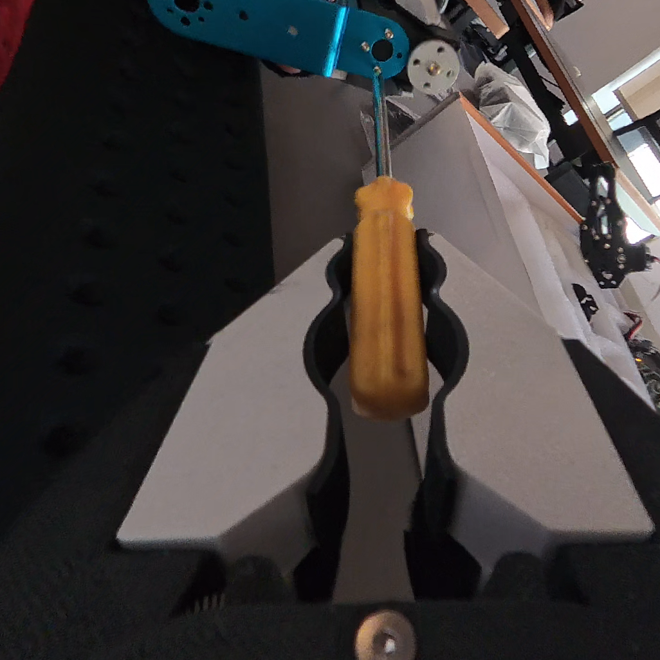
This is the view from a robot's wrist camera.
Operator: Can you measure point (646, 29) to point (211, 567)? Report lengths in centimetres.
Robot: 481 centimetres
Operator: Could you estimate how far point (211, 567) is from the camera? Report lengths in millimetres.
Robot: 68 millimetres
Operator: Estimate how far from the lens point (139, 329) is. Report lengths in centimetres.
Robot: 17 centimetres
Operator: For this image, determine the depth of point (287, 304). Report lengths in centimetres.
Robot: 11 centimetres
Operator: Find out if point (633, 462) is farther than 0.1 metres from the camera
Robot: no
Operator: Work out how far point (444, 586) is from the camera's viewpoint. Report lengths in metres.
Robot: 0.23 metres
